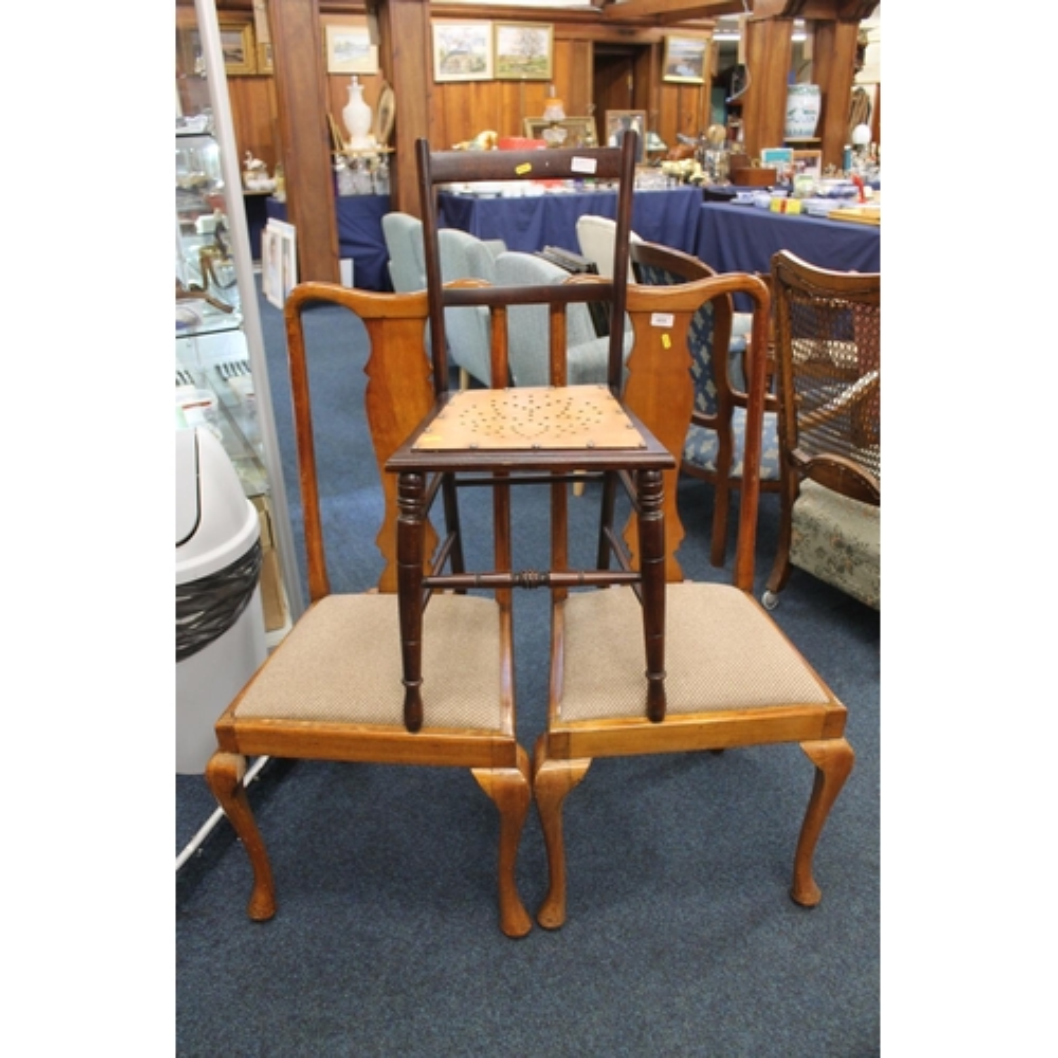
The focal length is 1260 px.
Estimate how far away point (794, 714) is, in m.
1.916
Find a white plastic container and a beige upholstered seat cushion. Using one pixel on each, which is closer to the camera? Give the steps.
White plastic container: pixel (210, 593), depth ≈ 218.2 cm
Beige upholstered seat cushion: pixel (371, 667), depth ≈ 196.5 cm
Compare the depths: 196.5 < 218.2
Closer: beige upholstered seat cushion
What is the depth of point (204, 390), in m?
2.561
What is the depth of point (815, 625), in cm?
286.7
